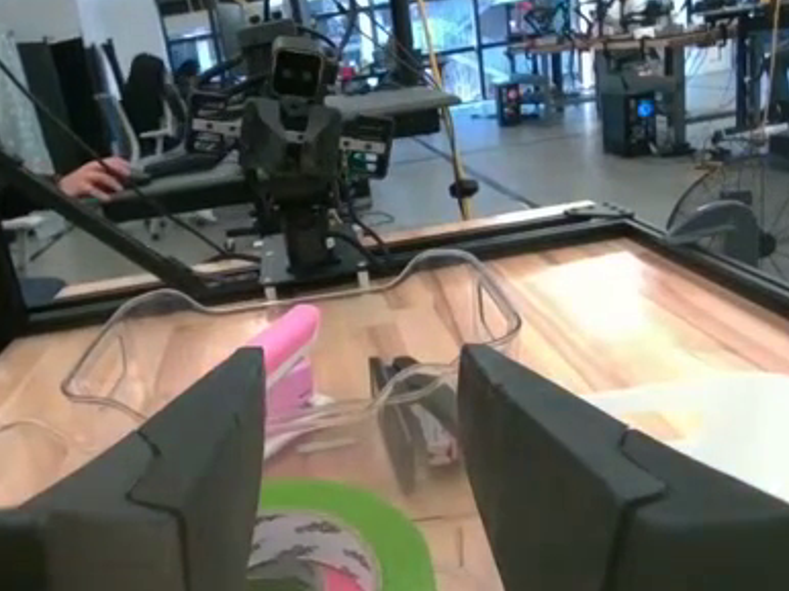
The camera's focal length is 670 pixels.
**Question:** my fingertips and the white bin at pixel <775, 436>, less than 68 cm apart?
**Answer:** yes

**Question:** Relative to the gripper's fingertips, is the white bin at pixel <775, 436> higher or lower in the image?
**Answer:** lower

